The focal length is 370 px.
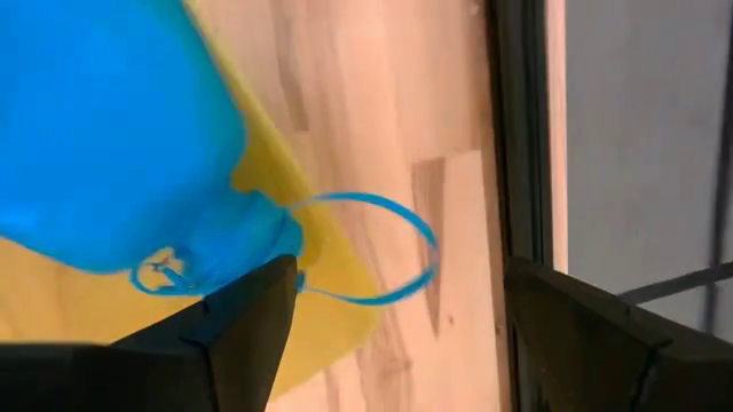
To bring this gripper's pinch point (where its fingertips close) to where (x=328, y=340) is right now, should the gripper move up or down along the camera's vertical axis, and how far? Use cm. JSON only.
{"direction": "down", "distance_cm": 5.5}

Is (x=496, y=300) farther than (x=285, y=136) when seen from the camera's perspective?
Yes

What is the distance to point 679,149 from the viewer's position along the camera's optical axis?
132.5cm

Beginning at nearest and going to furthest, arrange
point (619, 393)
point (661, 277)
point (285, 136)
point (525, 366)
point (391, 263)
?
point (619, 393)
point (285, 136)
point (391, 263)
point (525, 366)
point (661, 277)

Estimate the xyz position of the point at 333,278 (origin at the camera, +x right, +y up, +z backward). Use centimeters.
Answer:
(-1.8, -3.8, -20.1)

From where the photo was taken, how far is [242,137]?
17.2cm

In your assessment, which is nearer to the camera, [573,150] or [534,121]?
[534,121]

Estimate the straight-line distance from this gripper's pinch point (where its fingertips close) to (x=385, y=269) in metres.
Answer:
0.099

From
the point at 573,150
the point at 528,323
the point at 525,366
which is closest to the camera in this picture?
the point at 528,323

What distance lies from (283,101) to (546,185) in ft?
0.474

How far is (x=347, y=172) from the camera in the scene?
0.621ft

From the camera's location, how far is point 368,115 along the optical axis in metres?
0.185

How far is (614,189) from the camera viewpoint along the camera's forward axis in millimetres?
1301

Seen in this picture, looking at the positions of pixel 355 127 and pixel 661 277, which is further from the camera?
pixel 661 277

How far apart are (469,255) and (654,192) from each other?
4.930ft

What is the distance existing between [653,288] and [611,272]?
0.237 metres

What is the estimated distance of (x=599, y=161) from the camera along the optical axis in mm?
1259

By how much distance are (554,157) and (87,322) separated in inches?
9.90

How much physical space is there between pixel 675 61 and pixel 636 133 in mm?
259

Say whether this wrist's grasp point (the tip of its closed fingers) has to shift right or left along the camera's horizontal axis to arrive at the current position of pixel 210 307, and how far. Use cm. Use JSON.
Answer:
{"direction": "left", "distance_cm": 4.1}

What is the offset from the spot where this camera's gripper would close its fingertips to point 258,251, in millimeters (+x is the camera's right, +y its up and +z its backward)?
(-62, -2, -67)

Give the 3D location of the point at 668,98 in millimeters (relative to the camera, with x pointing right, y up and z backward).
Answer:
(1033, 376, -1264)

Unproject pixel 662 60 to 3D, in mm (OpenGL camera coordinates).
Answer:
(980, 492, -1223)

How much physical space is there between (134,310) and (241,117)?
0.108 meters

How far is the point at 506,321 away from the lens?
0.234 metres

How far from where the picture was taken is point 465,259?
0.217 m

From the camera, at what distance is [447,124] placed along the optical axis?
196 millimetres
